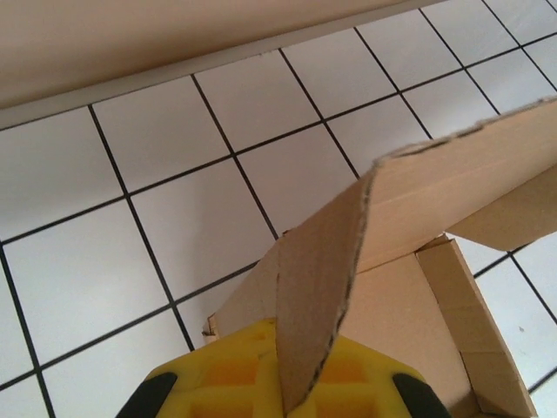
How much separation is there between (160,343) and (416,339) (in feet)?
0.68

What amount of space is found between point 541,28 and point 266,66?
383 mm

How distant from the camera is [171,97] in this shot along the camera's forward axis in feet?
1.08

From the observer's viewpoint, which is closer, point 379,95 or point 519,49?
point 379,95

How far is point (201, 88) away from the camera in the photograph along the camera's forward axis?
1.110 ft

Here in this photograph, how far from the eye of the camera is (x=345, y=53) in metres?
0.38

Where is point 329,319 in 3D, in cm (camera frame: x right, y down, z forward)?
(0.9, 1.8, 5.7)

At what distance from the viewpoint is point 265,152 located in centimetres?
32.6

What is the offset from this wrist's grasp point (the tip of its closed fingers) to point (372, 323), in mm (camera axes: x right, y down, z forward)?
(77, 59, 190)

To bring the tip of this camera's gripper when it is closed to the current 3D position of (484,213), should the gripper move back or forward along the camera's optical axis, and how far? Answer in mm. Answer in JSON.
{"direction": "forward", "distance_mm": 118}

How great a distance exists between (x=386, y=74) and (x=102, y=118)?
0.980ft

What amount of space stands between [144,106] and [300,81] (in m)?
0.16

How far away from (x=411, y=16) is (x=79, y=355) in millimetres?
493

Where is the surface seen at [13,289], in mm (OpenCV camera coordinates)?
(-198, 59, 256)

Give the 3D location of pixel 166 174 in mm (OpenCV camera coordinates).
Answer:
(-97, -32, 304)

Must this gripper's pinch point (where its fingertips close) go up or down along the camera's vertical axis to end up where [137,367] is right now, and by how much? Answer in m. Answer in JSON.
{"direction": "down", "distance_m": 0.081}

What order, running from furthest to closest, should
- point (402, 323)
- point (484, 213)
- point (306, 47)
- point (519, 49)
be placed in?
point (519, 49)
point (306, 47)
point (402, 323)
point (484, 213)

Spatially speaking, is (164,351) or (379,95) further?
(379,95)

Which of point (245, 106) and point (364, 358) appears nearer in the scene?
point (364, 358)

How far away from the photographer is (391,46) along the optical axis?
1.304 feet

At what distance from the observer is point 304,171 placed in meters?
0.33

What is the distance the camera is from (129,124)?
1.031 feet

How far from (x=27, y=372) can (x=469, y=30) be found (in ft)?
1.88

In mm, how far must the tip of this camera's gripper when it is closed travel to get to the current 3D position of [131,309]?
208

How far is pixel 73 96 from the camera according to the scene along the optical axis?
0.32m

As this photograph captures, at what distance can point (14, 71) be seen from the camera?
0.29 meters

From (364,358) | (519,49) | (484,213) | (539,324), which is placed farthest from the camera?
(519,49)
